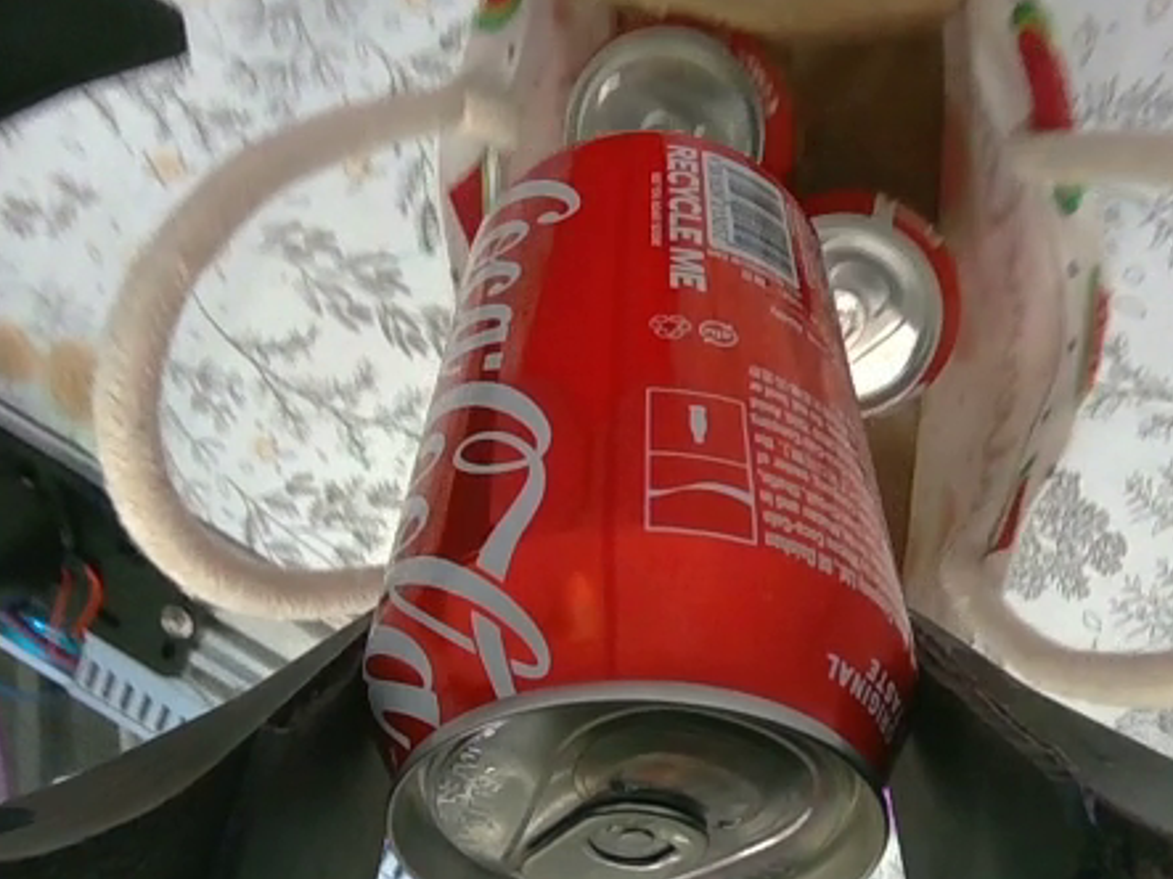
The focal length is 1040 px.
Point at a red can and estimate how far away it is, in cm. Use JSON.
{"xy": [642, 665], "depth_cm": 9.8}
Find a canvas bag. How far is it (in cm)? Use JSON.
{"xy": [917, 59], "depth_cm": 33.8}
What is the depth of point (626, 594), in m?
0.101
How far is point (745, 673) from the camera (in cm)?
10.0
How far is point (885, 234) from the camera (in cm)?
26.7
